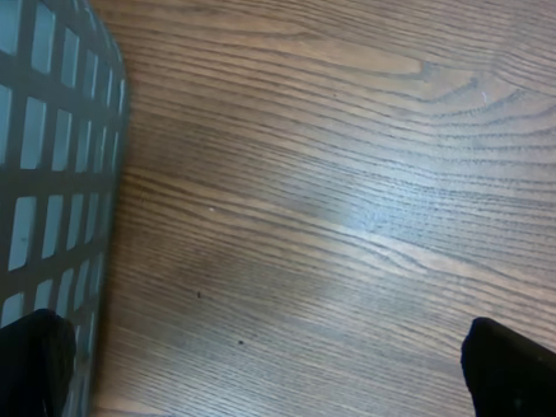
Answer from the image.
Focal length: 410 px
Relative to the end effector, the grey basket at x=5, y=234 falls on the left.
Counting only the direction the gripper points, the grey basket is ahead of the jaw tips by 5.4 centimeters.
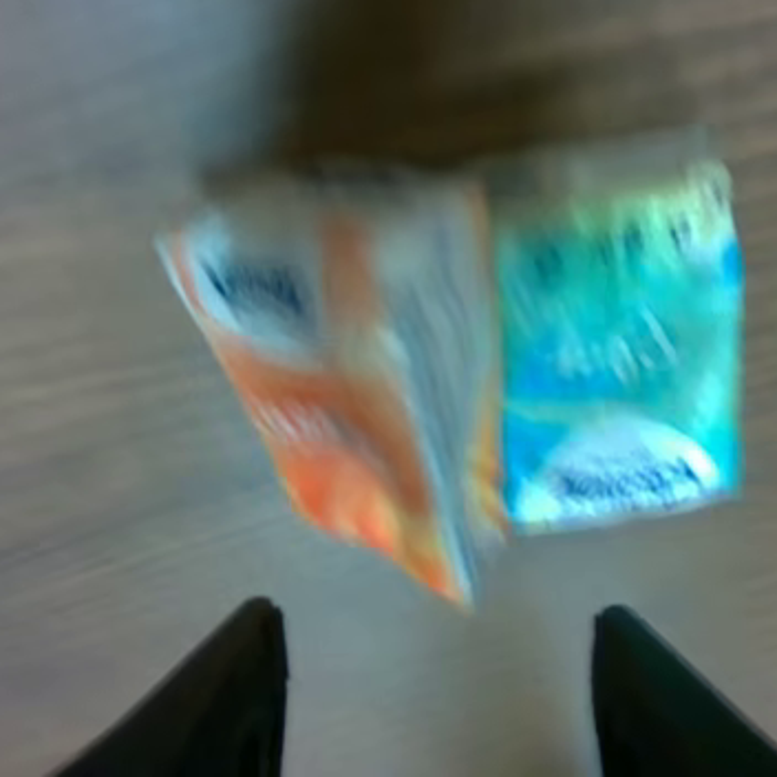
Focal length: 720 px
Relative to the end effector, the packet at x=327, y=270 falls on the left.
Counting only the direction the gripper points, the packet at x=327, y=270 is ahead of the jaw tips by 2.6 centimeters.
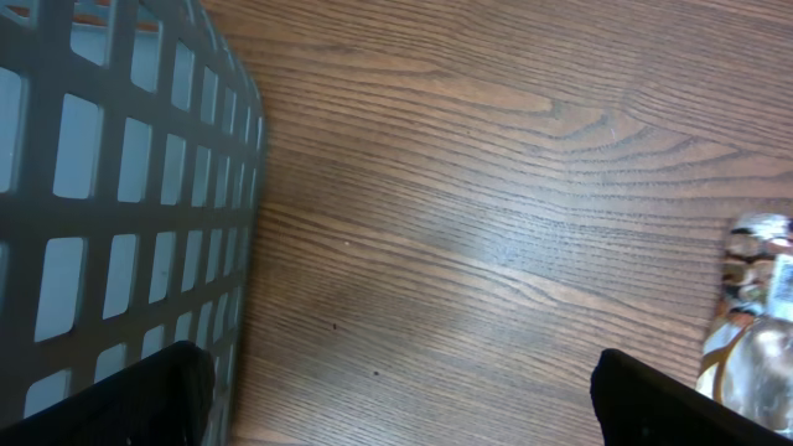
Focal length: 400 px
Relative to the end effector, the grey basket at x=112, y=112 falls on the left.
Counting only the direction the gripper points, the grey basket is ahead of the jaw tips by 5.0 centimeters.
